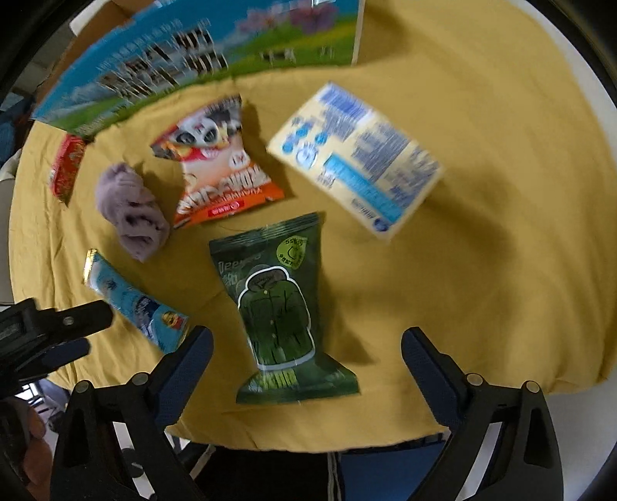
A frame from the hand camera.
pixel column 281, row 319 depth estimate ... 193 millimetres
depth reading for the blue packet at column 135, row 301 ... 203 millimetres
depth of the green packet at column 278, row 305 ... 194 millimetres
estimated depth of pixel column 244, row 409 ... 218 millimetres
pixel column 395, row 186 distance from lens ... 183 millimetres
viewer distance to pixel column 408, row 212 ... 185 millimetres
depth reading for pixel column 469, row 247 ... 186 millimetres
